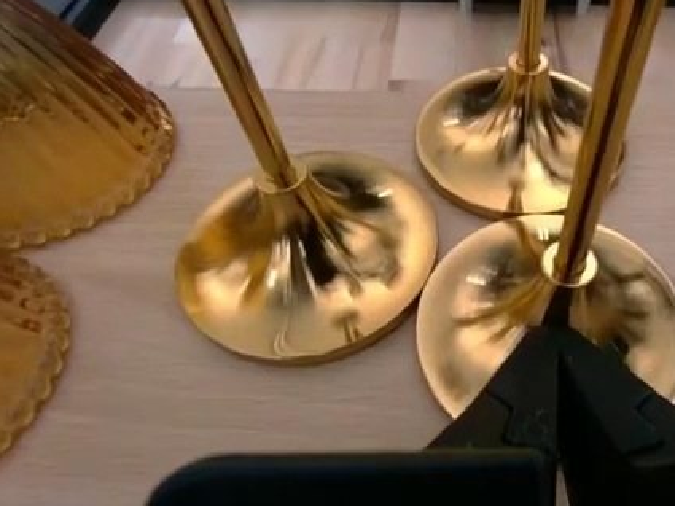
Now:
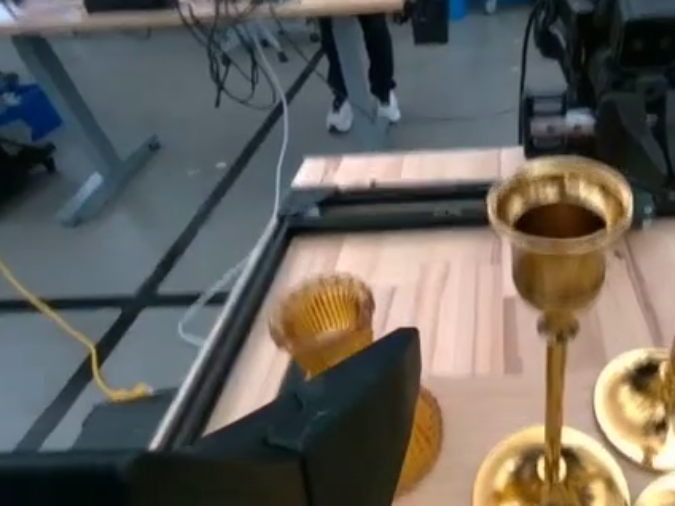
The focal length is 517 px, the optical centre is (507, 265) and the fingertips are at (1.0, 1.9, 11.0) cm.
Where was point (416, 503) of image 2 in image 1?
[94, 246]
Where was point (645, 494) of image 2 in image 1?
[467, 240]
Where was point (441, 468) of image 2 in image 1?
[155, 204]
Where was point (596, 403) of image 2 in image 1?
[417, 138]
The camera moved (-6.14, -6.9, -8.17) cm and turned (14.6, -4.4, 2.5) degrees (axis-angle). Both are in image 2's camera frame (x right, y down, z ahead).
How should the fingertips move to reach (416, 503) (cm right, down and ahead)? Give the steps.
Same point in image 1: (94, 246)
Lens distortion: small
Without the rotation = (94, 246) rotated by (-14.6, 4.4, -2.5) degrees = (148, 394)
Parallax in x = 148 - 416 = -268 px
Pixels from centre = 148 - 507 = -359 px
Depth = (focal length * move right - pixels from centre * move ahead) / parallax = (517 * (-6.14) - (-359) * (-8.17)) / (-268) = (-3174.38 - 2933.03) / (-268) = -6107.41 / (-268) = 22.8 cm
Right of the camera = (x - centre x) * depth / focal length = (416 - 507) * 22.8 / 517 = -4.0 cm
Down from the camera = (y - centre y) * depth / focal length = (503 - 265) * 22.8 / 517 = 10.5 cm
Offset = (right, down, depth) - fingertips = (-4.0, 10.5, 22.8) - (1.0, 1.9, 11.0) = (-5.0, 8.6, 11.8) cm
Would the fingertips close on that exact spot? no
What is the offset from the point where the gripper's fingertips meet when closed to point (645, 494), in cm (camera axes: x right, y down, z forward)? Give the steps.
Same point in image 1: (467, 240)
Lens distortion: small
Without the rotation = (467, 240) rotated by (-14.6, 4.4, -2.5) degrees = (508, 374)
Parallax in x = 508 - 645 = -137 px
Pixels from centre = 508 - 507 = 1 px
Depth = (focal length * move right - pixels from centre * move ahead) / parallax = (517 * (-6.14) - 1 * (-8.17)) / (-137) = (-3174.38 - (-8.17)) / (-137) = -3166.21 / (-137) = 23.1 cm
Right of the camera = (x - centre x) * depth / focal length = (645 - 507) * 23.1 / 517 = 6.2 cm
Down from the camera = (y - centre y) * depth / focal length = (494 - 265) * 23.1 / 517 = 10.2 cm
Offset = (right, down, depth) - fingertips = (6.2, 10.2, 23.1) - (1.0, 1.9, 11.0) = (5.2, 8.3, 12.1) cm
Would the fingertips close on that exact spot? no
